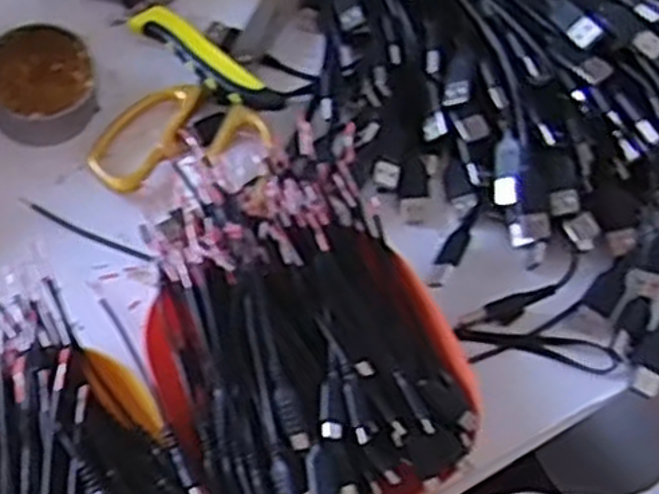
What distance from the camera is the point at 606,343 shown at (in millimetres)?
503

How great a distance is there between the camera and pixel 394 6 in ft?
1.746

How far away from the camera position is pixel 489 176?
0.513 m

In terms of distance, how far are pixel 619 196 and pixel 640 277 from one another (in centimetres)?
4.2

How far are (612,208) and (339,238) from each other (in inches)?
5.91

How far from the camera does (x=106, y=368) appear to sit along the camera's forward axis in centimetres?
41.4

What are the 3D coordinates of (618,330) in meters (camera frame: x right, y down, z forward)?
(0.134, 0.042, 0.507)

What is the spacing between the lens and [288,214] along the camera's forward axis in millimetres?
443

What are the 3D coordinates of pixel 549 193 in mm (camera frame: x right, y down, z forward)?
(103, -26, 508)

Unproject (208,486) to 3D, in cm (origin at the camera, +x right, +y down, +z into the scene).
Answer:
(-5.3, 10.6, 39.7)

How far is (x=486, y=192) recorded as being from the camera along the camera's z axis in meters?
0.512

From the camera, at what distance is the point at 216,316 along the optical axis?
0.415 meters

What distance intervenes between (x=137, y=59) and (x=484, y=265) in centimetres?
21.7

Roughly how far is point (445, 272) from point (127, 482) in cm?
19.9

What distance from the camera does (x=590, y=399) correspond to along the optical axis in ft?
1.622

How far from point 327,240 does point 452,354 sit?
0.258ft

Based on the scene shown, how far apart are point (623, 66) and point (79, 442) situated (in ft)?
1.079

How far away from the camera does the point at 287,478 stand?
394mm
